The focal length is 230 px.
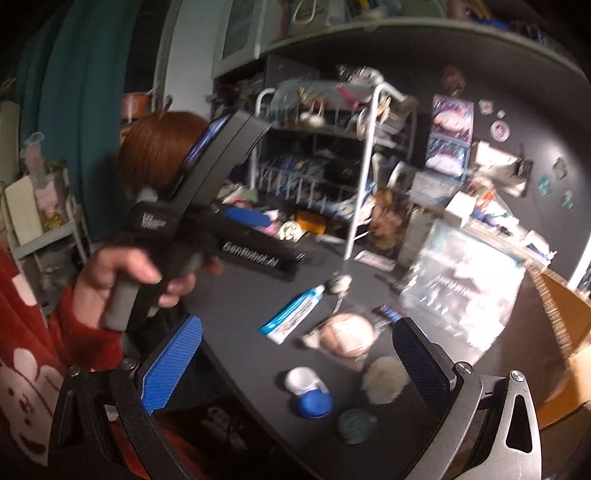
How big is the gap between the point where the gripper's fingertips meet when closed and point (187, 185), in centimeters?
10.8

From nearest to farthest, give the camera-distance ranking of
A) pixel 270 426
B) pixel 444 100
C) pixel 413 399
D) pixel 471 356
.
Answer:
pixel 270 426 < pixel 413 399 < pixel 471 356 < pixel 444 100

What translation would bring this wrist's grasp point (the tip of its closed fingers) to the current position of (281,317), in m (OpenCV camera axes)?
(-0.020, 0.054, 0.178)

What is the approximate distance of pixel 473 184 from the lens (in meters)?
0.35

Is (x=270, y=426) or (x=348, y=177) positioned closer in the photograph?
(x=270, y=426)

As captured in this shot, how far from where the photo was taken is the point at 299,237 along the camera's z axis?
0.53 metres

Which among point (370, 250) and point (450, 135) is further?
point (370, 250)

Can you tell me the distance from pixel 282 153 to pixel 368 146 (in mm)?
309

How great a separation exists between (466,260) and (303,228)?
38.2cm

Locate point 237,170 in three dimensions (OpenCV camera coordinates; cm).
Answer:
(-18.8, -26.6, 69.3)

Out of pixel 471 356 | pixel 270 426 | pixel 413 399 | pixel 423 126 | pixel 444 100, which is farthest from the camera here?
pixel 423 126

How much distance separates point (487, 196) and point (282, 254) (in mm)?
458

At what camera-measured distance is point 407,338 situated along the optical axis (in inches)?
3.71

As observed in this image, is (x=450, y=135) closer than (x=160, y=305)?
No

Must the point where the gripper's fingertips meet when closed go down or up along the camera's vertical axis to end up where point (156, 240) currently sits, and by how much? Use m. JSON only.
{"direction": "up", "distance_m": 0.044}

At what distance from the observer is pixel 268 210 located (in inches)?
20.06

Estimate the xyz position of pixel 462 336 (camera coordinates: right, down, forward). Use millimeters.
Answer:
(279, 141, 285)

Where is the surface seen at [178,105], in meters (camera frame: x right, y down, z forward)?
(-0.504, -0.637, 0.742)

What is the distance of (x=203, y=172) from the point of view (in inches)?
5.33

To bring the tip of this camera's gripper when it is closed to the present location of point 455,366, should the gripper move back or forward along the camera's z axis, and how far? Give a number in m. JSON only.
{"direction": "back", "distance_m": 0.065}

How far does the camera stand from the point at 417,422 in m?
0.17

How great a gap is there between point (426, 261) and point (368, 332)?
18.6 centimetres

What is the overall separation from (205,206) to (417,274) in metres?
0.36

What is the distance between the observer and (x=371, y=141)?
0.36 m

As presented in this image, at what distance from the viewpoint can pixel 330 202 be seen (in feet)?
1.62

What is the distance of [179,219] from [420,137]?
0.62 metres

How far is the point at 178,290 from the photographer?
7.17 inches
